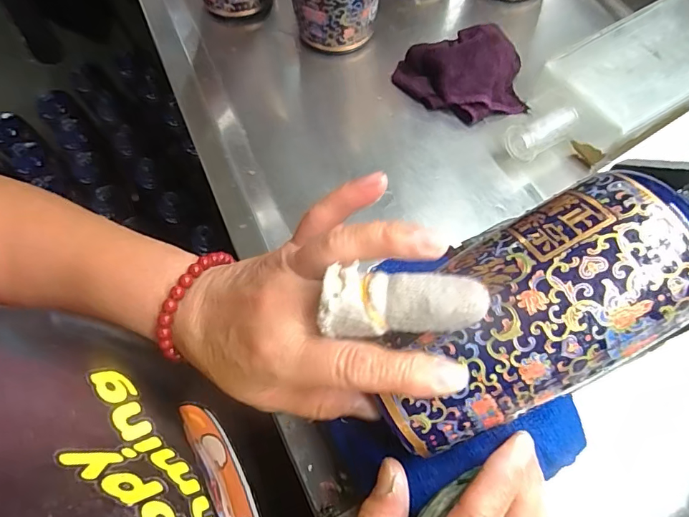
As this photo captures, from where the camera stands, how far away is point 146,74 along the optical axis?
3.292ft

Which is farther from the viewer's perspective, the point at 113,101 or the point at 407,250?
the point at 113,101

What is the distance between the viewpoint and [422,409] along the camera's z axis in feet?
0.678

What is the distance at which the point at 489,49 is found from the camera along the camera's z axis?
393 mm

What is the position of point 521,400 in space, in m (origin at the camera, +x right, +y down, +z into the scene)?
(0.079, 0.064, 0.206)

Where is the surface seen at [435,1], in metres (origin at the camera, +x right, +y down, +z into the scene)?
(0.095, -0.265, 0.479)

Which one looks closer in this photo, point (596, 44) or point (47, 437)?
point (47, 437)

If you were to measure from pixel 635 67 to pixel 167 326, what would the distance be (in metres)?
0.393

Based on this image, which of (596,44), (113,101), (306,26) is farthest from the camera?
(113,101)

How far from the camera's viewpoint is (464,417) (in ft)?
0.679

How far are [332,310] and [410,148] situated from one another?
0.246 meters

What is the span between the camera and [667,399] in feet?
1.091

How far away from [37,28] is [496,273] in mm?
1360

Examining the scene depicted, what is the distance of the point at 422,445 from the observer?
8.36 inches

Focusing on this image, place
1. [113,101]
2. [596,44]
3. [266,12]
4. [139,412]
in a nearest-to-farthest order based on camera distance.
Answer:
[139,412] → [596,44] → [266,12] → [113,101]

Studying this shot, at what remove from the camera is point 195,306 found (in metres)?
0.242

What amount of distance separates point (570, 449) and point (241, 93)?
486mm

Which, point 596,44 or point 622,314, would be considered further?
point 596,44

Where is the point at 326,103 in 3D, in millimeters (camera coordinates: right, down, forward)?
(-18, -158, 472)

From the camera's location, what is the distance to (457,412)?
0.205m

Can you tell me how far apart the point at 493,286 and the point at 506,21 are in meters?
0.376

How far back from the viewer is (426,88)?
407 mm

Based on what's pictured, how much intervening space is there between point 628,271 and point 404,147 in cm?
24.1
